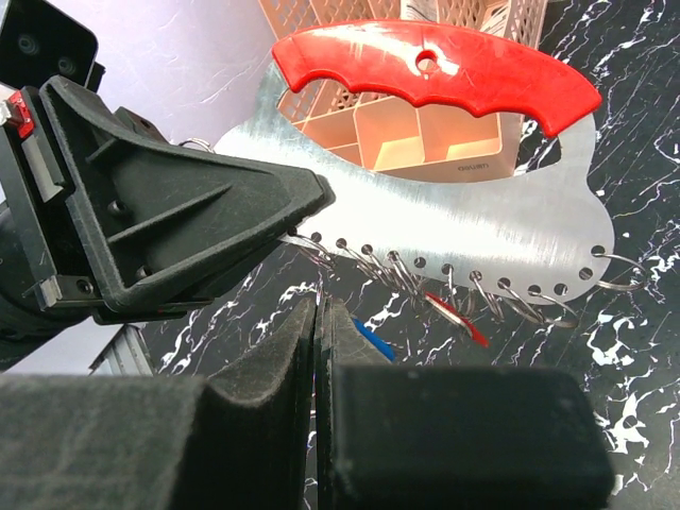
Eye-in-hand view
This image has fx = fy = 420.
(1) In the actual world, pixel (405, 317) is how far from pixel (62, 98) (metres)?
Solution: 0.323 metres.
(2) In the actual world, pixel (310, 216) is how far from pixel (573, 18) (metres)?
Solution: 0.514 metres.
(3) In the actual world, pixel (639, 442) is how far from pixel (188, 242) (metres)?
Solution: 0.294 metres.
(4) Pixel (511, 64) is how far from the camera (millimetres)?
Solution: 142 millimetres.
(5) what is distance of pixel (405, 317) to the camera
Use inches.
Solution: 16.1 inches.
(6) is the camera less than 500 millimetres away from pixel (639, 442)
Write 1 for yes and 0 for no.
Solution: 1
